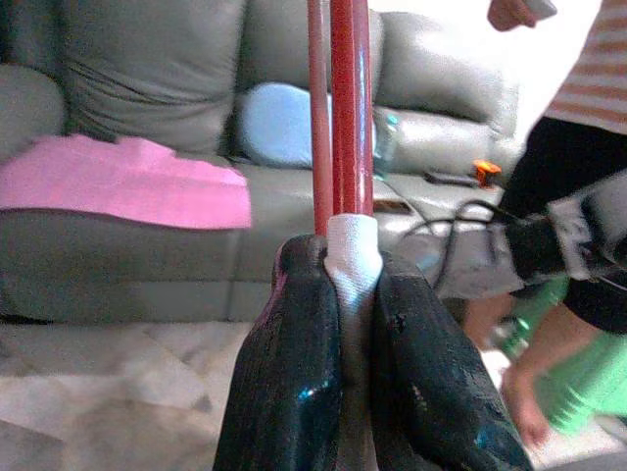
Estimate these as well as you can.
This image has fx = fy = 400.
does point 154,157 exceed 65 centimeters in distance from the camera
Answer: Yes.
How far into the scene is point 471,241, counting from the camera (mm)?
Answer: About 356 millimeters.
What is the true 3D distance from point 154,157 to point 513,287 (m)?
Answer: About 1.043 meters.
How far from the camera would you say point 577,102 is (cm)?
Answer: About 78.5 centimeters.
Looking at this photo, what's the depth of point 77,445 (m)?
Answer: About 0.857 meters.
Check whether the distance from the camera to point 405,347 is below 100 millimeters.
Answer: Yes.
